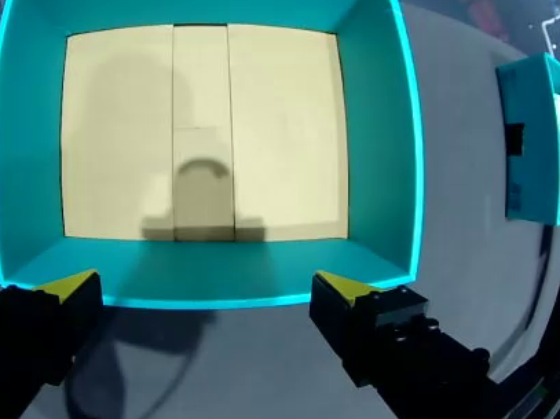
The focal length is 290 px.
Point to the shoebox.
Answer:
[540, 153]

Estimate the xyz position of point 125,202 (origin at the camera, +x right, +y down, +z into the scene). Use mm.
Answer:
(-175, -5, 300)

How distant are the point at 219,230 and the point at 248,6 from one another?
0.844ft

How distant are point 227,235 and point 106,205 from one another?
147 millimetres

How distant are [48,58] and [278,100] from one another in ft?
0.914

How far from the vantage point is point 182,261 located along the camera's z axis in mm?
266

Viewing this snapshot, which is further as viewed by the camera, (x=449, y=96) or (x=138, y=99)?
(x=449, y=96)

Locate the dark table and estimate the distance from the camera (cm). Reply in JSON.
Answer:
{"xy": [450, 91], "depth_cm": 39.3}

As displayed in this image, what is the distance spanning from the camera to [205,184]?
1.046ft

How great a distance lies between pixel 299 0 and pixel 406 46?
12.8 cm

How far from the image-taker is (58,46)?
0.229 meters

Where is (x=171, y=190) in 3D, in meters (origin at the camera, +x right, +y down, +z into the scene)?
(-0.121, -0.021, 0.311)

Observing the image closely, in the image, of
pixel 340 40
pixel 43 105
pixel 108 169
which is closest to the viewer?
pixel 43 105

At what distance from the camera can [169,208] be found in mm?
313

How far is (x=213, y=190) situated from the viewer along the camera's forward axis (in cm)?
32.2

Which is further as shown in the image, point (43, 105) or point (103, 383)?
point (103, 383)

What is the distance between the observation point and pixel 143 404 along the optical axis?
348 millimetres

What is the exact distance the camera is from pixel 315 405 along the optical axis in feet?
1.368

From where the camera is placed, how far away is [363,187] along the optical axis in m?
0.326
